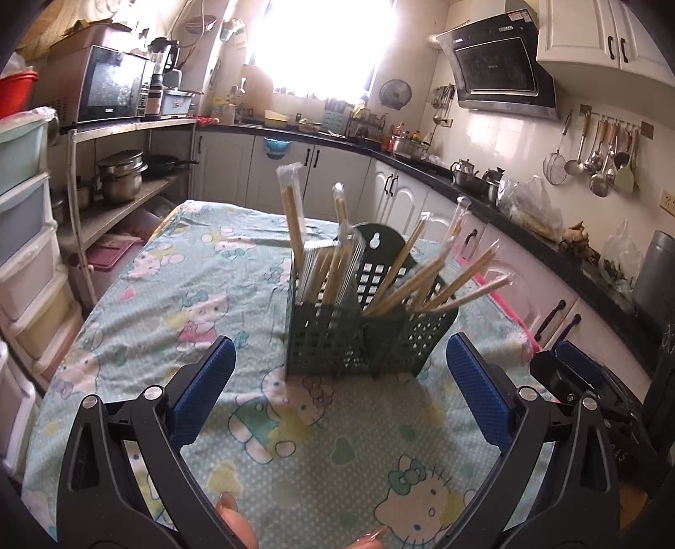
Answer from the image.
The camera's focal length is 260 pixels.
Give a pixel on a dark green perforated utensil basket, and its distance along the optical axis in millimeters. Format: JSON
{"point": [359, 334], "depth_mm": 250}
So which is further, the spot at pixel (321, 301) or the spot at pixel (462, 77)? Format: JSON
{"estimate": "spot at pixel (462, 77)"}
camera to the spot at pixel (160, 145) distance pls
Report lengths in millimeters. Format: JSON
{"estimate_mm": 1342}
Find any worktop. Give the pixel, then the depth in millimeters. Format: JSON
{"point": [169, 296], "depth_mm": 311}
